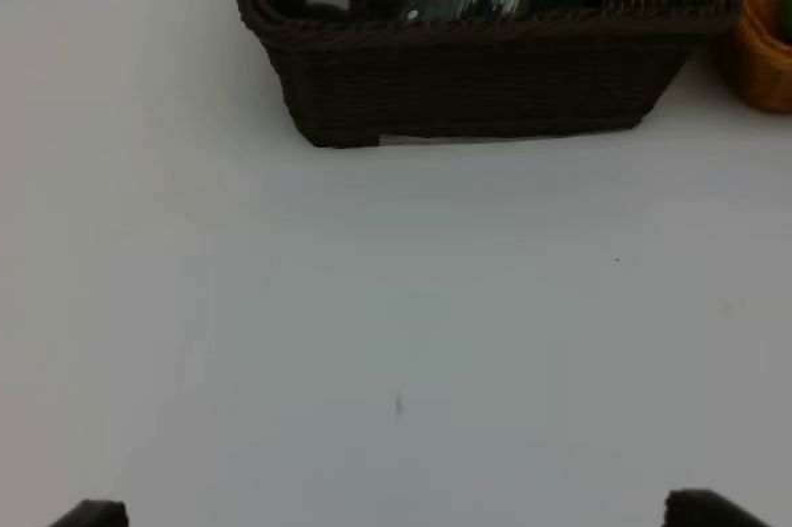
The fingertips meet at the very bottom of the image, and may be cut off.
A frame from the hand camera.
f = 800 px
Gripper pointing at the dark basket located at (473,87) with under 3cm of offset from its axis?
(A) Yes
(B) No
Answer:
(B) No
